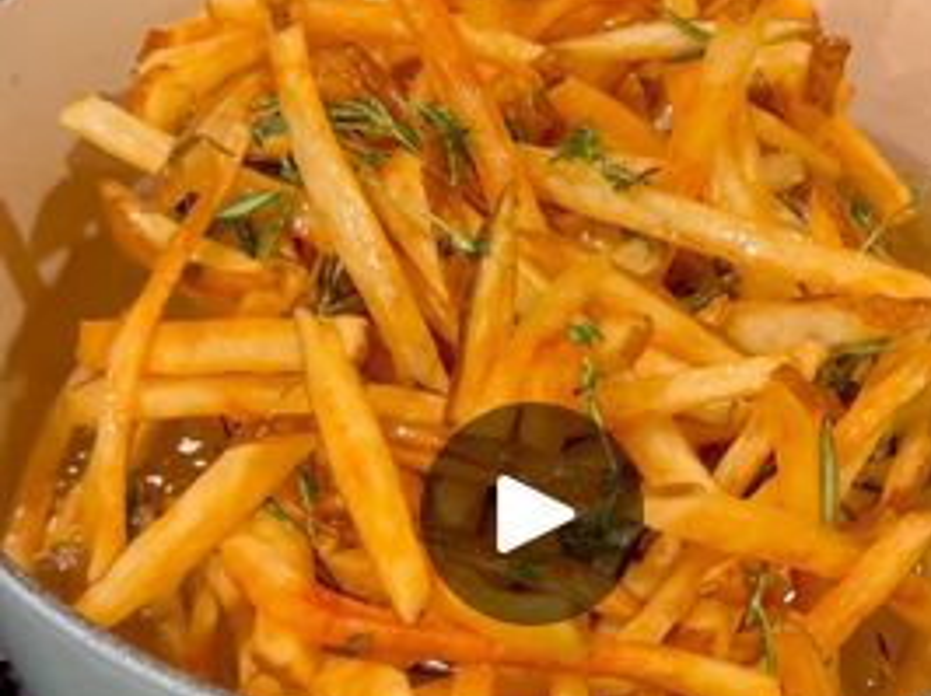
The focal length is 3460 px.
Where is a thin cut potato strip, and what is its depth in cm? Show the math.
Pixel: (138, 341)
Edge pixels: (92, 575), (222, 117)
Size in pixels = √((222 − 92)² + (575 − 117)²) = 476 px
Actual size ≈ 10.7 cm
Depth = focal length × actual size ÷ size in pixels = 3460 × 10.7 ÷ 476 = 77.8 cm
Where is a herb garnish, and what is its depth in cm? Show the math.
Pixel: (400, 131)
Edge pixels: (327, 110), (470, 152)
Size in pixels = √((470 − 327)² + (152 − 110)²) = 149 px
Actual size ≈ 3.5 cm
Depth = focal length × actual size ÷ size in pixels = 3460 × 3.5 ÷ 149 = 81.3 cm
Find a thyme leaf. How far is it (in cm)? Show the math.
Pixel: (761, 620)
Edge pixels: (761, 568), (771, 676)
Size in pixels = √((771 − 761)² + (676 − 568)²) = 108 px
Actual size ≈ 2.3 cm
Depth = focal length × actual size ÷ size in pixels = 3460 × 2.3 ÷ 108 = 73.7 cm
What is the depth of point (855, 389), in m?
0.802
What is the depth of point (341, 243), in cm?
77.9
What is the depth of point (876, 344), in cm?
78.8
